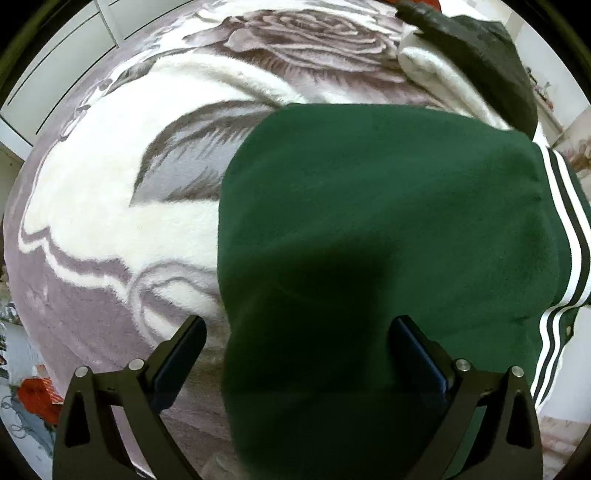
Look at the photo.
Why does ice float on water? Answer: Ice is less dense than liquid water because its molecules are spaced farther apart.
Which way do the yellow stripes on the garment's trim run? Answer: The stripes on the trim aren't yellow; they are white and black.
How much distance separates the camera from the spot at pixel [186, 192]? Answer: About 182 mm.
Which one is more in the foreground, the spot at pixel [331, 251] or the spot at pixel [167, 202]? Answer: It looks like the spot at pixel [331, 251] is nearer.
the spot at pixel [203, 436] or the spot at pixel [260, 70] nearer to camera Answer: Should be the spot at pixel [203, 436].
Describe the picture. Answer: A wrist camera view shows two dark gripper fingers over a dark green garment with striped trim, lying on a plush floral blanket, with another dark item near the top right.
What's the range from the camera to the dark green jacket located at [369, 222]? Answer: Approximately 113 mm.
